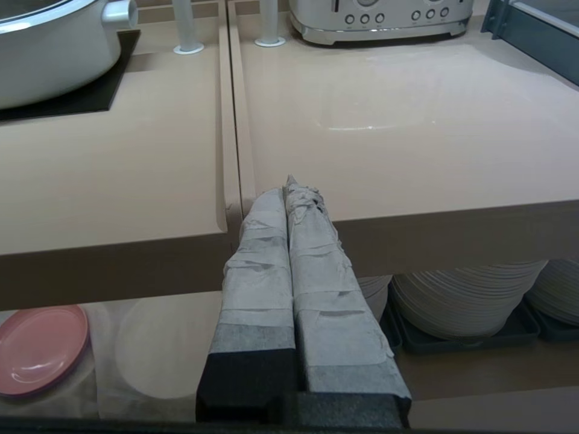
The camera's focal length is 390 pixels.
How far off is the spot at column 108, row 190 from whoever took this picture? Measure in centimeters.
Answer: That's 38.2 centimeters.
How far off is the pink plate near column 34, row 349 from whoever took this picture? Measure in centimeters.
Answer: That's 66.3 centimeters.
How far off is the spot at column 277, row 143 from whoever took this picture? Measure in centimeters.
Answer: That's 44.1 centimeters.
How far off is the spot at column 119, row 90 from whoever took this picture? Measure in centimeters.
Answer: That's 55.3 centimeters.
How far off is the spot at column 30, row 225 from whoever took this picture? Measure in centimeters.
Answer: That's 34.3 centimeters.
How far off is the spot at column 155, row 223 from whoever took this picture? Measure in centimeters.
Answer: That's 34.7 centimeters.
